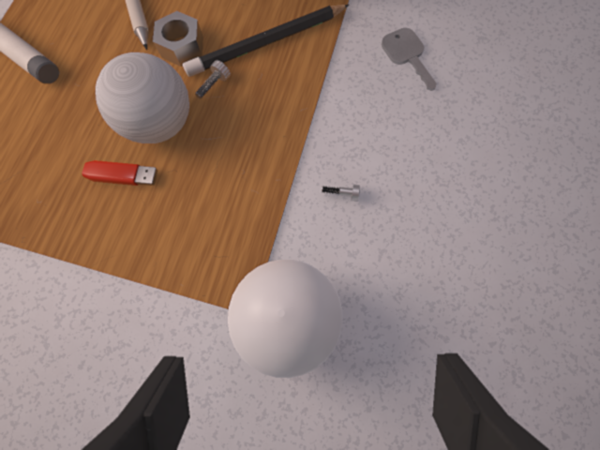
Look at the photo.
Q: Please tell me whether the ball at x=285, y=319 or the bolt at x=344, y=191 is farther from the camera.
a) the bolt b) the ball
A: a
Q: Check whether the distance from the camera to the spot at pixel x=305, y=310 is below 31 centimeters.
a) Yes b) No
A: a
Q: How much distance separates the camera from the key at x=406, y=52?
a) 28 centimeters b) 42 centimeters
A: a
Q: What's the range from the camera to the spot at pixel x=549, y=36?
a) 28 centimeters b) 14 centimeters
A: a
Q: Depth estimate for the USB stick at x=119, y=172, please.
a) 14 centimeters b) 7 centimeters c) 25 centimeters
A: c
Q: What's the distance to the spot at pixel x=132, y=340 from the camera position?
a) 23 centimeters b) 13 centimeters
A: a
Q: Does the spot at pixel x=226, y=364 fall at a range of less than 10 centimeters from the camera?
a) No b) Yes
A: a
Q: I want to know how far the pencil at x=262, y=38 is from the camera.
a) 28 centimeters b) 50 centimeters c) 15 centimeters d) 89 centimeters
A: a
